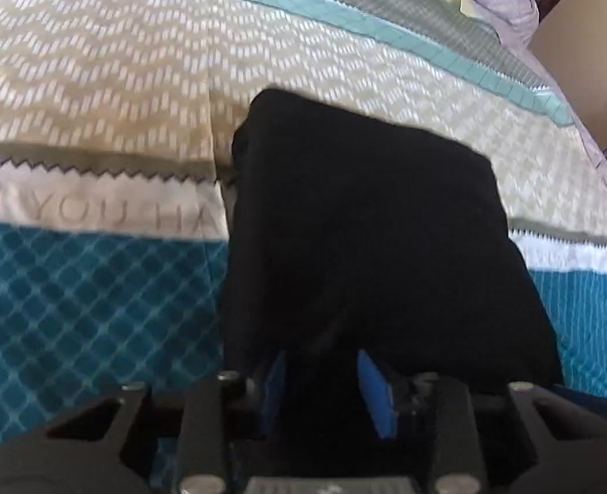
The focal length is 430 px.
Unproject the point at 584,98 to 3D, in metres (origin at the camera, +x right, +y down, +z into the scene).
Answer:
(1.367, -0.749, 1.714)

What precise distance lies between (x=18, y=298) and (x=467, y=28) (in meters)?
0.95

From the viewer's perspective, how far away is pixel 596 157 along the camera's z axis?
79.2 centimetres

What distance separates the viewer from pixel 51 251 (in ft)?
0.66

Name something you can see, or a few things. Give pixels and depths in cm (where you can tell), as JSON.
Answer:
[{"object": "bedspread", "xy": [88, 50], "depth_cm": 30.4}, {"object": "black pants", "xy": [377, 218]}]

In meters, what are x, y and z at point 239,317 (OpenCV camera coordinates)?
(-0.026, 0.028, 0.171)

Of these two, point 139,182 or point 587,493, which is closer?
point 587,493

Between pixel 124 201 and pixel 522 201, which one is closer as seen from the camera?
pixel 124 201

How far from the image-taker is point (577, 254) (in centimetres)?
47.5

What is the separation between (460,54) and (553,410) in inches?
30.37

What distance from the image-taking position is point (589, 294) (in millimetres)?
436

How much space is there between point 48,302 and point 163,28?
29.5cm

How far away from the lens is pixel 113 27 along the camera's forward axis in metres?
0.34

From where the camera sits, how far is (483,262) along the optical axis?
9.16 inches

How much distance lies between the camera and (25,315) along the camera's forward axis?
176 millimetres

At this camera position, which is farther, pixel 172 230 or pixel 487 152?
pixel 487 152

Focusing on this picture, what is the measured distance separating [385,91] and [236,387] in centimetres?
44.5

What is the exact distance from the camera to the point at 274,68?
39.9 cm
